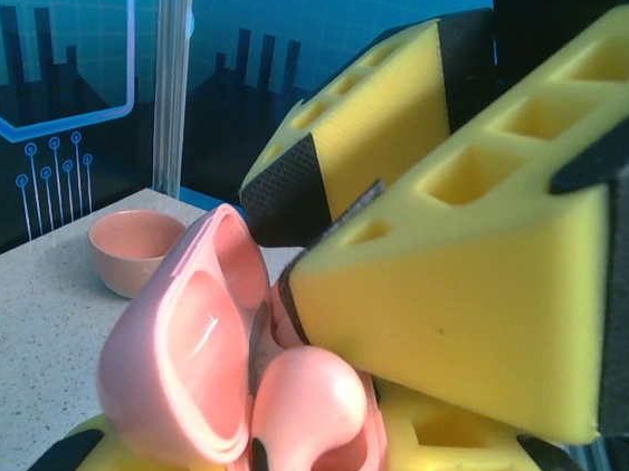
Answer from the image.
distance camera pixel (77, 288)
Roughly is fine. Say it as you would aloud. fifty-three centimetres
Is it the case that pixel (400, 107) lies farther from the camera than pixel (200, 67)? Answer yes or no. no
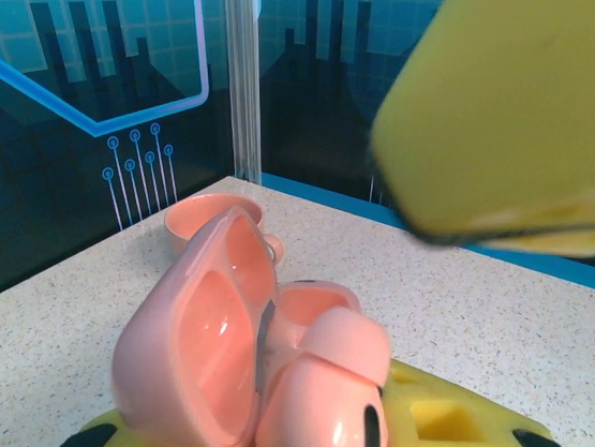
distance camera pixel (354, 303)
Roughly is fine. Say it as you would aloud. nine centimetres
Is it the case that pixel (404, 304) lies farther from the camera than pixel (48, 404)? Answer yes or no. yes
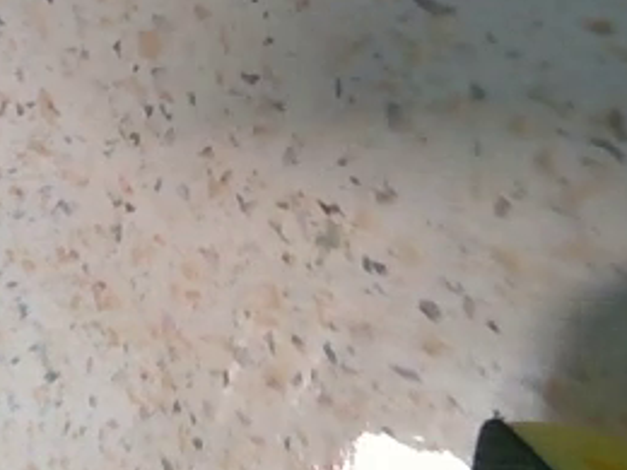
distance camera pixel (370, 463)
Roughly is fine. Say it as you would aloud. twelve centimetres
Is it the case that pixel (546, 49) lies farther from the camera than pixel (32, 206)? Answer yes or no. no
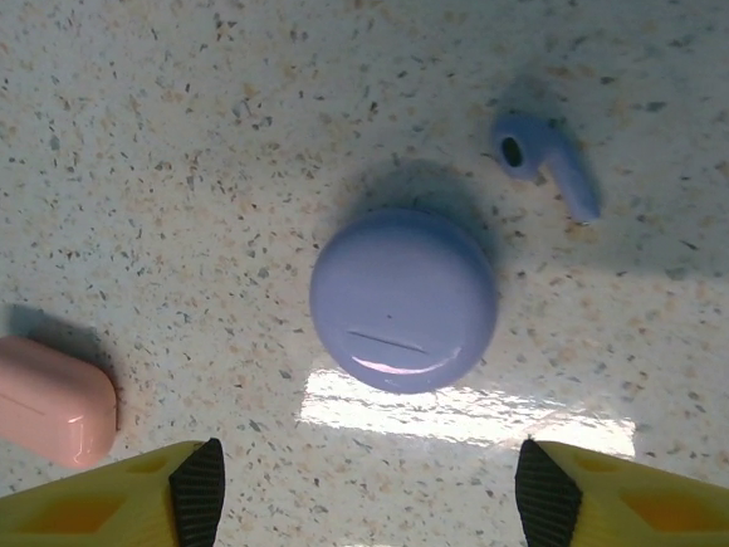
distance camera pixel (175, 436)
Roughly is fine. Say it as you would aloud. nineteen centimetres
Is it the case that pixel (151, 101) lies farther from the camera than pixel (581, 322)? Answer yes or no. yes
